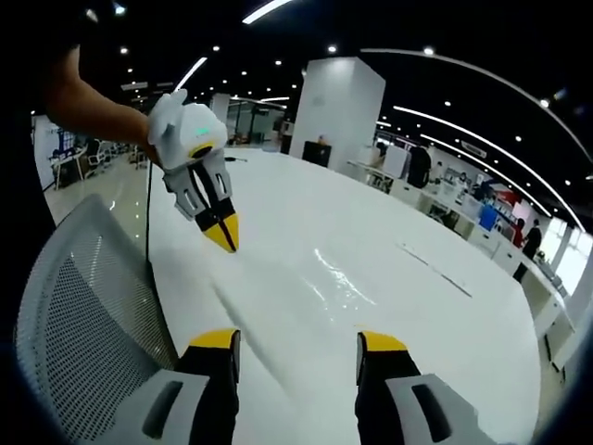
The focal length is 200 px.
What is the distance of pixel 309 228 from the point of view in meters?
0.51

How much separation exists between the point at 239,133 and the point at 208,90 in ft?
5.46

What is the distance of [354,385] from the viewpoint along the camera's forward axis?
0.18 meters

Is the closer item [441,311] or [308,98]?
[441,311]

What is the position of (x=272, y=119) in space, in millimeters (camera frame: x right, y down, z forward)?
(-637, -3029, 4436)

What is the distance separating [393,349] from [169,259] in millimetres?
354

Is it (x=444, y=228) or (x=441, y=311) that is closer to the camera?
(x=441, y=311)

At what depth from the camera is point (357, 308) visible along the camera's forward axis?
299 mm

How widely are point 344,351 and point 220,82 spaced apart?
587.4 centimetres

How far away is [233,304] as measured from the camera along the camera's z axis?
0.846ft

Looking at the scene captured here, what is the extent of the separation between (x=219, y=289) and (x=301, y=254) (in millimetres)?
186

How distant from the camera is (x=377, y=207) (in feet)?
2.76

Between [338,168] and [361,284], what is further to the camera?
[338,168]

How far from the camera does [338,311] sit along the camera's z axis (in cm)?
28.8

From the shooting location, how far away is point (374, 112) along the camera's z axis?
2272 millimetres

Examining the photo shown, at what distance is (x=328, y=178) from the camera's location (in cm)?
111.5

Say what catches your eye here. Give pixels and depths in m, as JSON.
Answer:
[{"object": "bag", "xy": [343, 287], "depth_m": 0.337}, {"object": "white pillar", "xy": [338, 102], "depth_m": 2.001}]

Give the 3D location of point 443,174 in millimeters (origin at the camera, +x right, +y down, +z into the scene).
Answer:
(3563, -1484, 3646)
